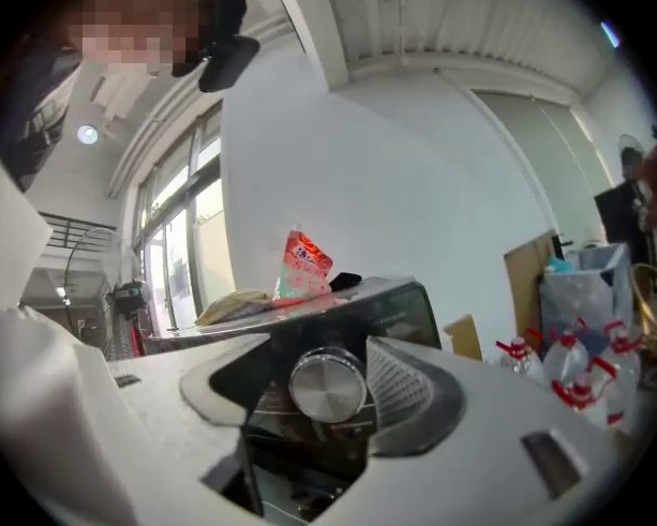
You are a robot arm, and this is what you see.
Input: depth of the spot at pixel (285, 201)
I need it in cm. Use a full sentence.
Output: The range from the camera to the spot at pixel (285, 201) is 100.0 centimeters.
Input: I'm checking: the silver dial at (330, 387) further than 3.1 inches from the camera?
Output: Yes
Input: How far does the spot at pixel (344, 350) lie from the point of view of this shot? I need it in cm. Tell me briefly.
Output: The spot at pixel (344, 350) sits 13.8 centimeters from the camera.
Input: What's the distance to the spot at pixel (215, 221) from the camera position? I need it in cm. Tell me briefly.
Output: The depth of the spot at pixel (215, 221) is 155.9 centimeters.
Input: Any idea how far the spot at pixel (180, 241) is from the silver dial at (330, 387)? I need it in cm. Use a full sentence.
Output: Taking depth into account, the spot at pixel (180, 241) and the silver dial at (330, 387) are 257.3 centimeters apart.
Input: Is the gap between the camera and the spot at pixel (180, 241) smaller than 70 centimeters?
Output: No
